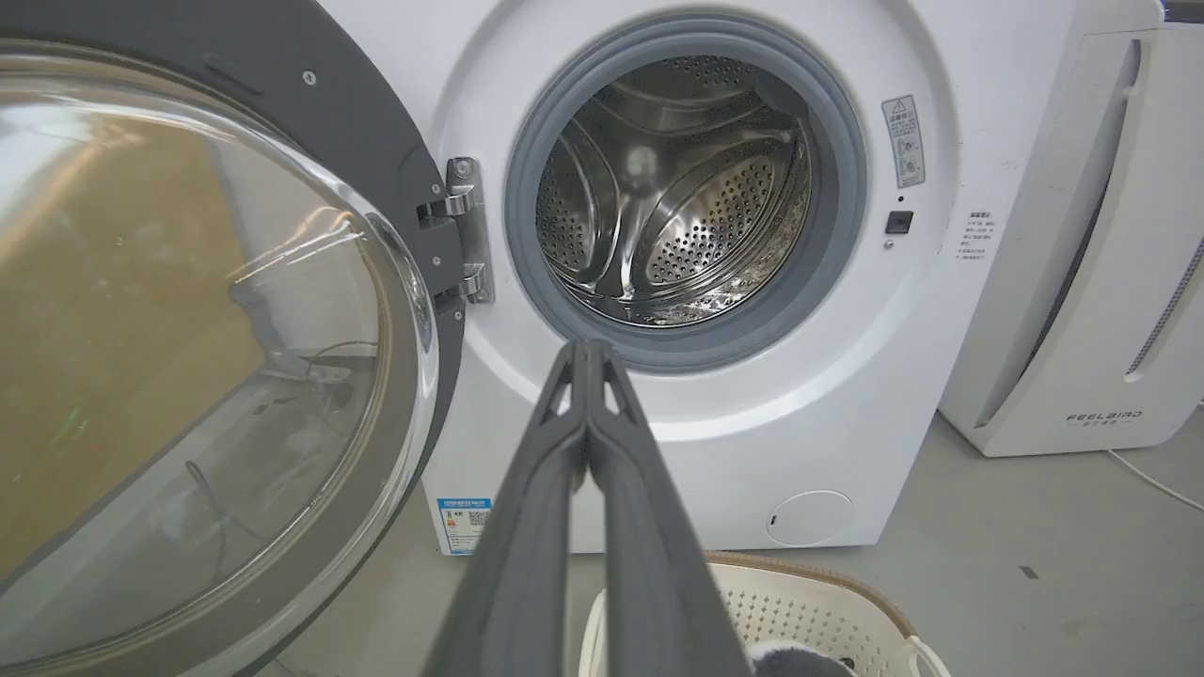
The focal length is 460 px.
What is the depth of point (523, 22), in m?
0.360
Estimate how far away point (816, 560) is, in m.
0.637
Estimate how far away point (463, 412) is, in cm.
51.0
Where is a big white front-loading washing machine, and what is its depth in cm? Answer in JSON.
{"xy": [720, 203], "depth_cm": 77.5}
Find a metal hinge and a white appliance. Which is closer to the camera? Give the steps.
Metal hinge: pixel (462, 205), depth: about 39.7 cm
White appliance: pixel (1076, 379), depth: about 68.7 cm
Comparison: 39.7 < 68.7
Closer: metal hinge
